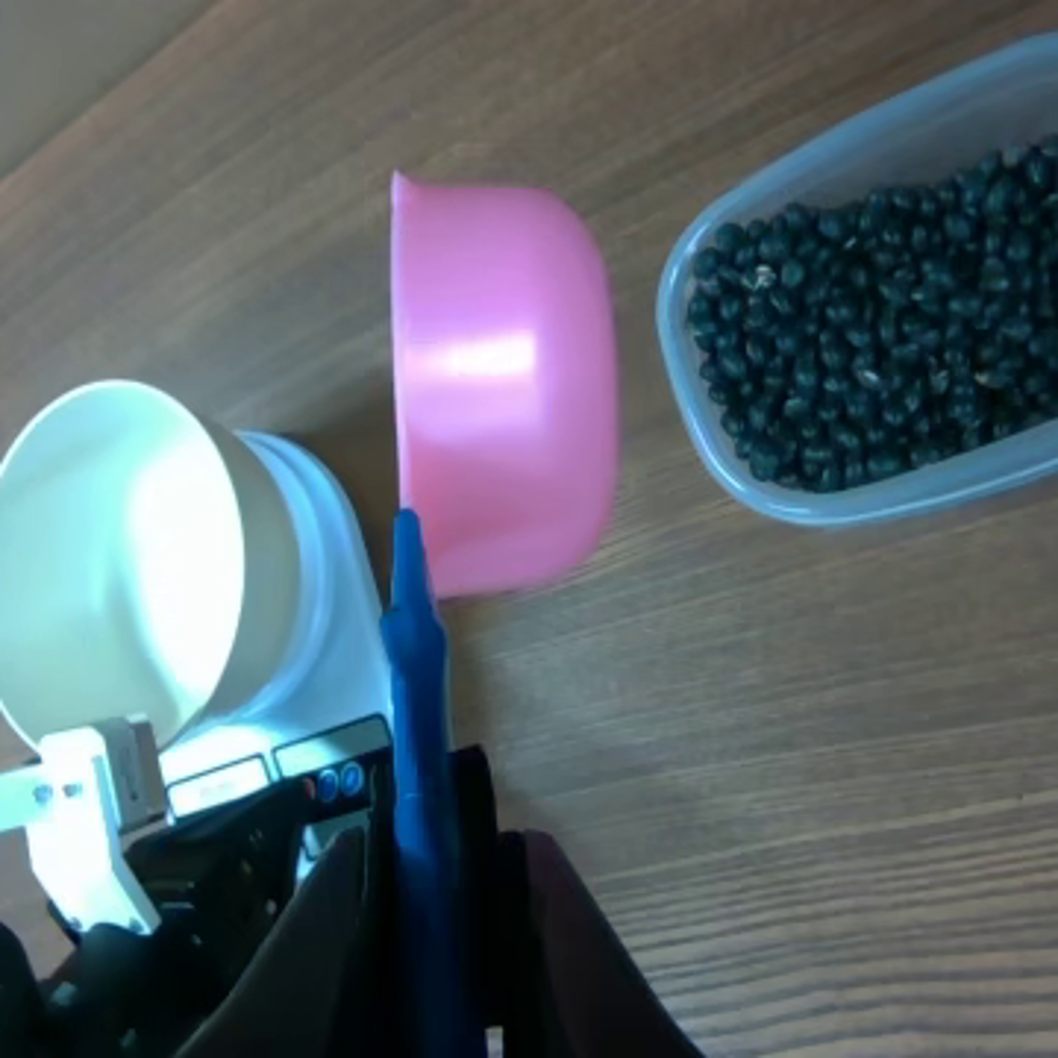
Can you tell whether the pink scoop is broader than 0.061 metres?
No.
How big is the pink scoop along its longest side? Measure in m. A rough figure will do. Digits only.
0.06
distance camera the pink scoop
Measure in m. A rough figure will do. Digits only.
0.14
